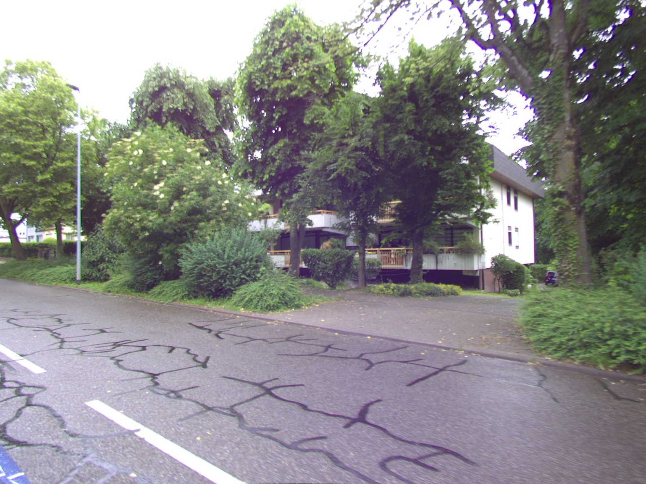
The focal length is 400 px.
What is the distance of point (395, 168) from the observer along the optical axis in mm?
14352

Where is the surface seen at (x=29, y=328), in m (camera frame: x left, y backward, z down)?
(5.55, -7.36, 1.60)

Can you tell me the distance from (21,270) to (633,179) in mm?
27001

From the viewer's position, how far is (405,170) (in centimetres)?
1386

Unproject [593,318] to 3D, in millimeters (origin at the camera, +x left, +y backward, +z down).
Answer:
(-3785, -5842, 1047)

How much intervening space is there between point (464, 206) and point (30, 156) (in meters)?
19.3

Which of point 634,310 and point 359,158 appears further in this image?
point 359,158

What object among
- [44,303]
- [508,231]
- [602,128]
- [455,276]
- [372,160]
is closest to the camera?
[602,128]

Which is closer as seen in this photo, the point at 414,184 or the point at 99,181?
the point at 414,184

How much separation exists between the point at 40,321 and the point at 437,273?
22219 mm

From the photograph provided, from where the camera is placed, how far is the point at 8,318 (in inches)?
335

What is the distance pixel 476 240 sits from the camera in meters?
21.7

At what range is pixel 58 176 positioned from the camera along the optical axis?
1980 centimetres

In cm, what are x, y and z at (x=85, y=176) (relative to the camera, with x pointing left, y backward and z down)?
(1273, -2097, -343)

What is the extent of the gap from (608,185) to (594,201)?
12.1 ft

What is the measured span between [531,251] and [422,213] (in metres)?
23.7

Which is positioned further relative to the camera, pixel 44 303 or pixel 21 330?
pixel 44 303

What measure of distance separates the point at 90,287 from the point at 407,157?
14.0 meters

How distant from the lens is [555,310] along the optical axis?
6591 millimetres

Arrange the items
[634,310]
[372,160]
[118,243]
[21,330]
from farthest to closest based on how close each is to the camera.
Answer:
[118,243]
[372,160]
[21,330]
[634,310]

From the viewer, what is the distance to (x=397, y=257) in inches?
962

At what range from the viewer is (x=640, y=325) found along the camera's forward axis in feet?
17.5

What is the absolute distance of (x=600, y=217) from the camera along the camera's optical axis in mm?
37284
